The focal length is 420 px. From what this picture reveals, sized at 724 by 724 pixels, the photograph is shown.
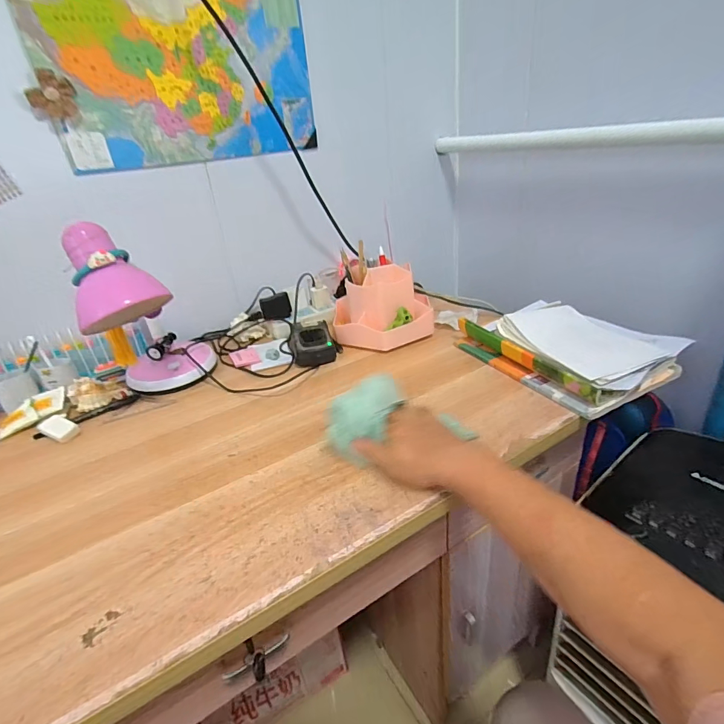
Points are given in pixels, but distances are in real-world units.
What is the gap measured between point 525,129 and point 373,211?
356mm

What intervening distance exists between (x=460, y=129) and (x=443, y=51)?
6.17 inches

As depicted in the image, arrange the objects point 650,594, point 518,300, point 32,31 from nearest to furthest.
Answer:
point 650,594 < point 32,31 < point 518,300

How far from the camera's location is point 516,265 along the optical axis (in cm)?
103.0

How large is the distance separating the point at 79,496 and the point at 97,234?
31.2 cm

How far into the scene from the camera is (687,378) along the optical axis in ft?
2.464

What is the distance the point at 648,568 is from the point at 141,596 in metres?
0.403

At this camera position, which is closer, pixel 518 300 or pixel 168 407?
pixel 168 407

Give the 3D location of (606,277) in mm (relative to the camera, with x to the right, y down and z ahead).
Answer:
(505, -174, 865)

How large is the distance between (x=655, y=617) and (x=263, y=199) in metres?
0.815

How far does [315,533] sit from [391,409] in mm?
166

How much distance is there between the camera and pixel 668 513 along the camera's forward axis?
0.539 m

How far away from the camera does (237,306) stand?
0.844 metres

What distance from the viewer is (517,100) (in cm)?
85.1

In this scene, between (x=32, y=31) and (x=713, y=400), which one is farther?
(x=713, y=400)

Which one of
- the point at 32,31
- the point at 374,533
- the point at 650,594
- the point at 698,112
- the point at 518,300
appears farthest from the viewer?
the point at 518,300

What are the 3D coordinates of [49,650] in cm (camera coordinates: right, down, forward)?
(-24.7, 22.8, 33.0)

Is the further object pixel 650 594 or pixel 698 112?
pixel 698 112

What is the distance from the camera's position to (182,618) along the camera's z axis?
339mm

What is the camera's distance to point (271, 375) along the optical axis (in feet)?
2.224

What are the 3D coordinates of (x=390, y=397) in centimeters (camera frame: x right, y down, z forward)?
(3.5, 4.4, 51.8)

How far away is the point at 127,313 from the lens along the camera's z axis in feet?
1.695

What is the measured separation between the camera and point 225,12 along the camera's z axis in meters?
0.670
